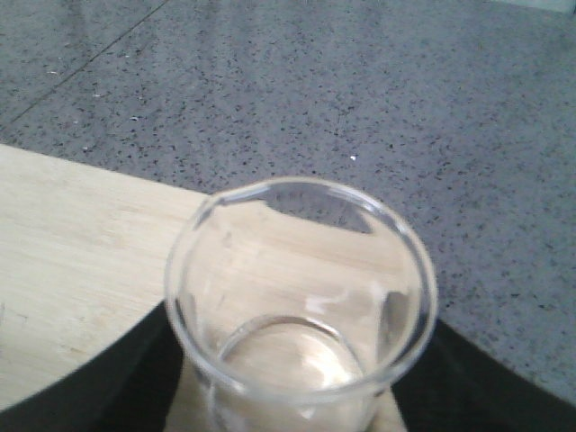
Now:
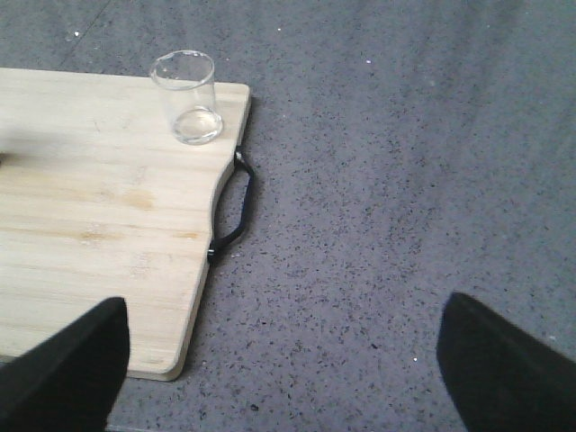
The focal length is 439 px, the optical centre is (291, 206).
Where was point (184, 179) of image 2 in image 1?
out of view
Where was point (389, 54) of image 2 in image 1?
out of view
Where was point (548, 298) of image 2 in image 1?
out of view
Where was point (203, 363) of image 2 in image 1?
out of view
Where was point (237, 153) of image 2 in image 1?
out of view
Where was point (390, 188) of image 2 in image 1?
out of view
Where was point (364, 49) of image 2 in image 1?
out of view
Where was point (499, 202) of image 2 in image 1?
out of view
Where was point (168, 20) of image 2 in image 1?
[245, 66]
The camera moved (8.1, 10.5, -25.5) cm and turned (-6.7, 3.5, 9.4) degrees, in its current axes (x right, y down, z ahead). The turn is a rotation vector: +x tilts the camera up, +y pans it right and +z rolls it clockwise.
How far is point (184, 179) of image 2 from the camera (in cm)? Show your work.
Match in image 1: out of view, so can't triangulate
Depth ~ 34.7 cm
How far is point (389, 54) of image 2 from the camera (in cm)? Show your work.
Match in image 1: out of view, so can't triangulate
Depth ~ 49.1 cm
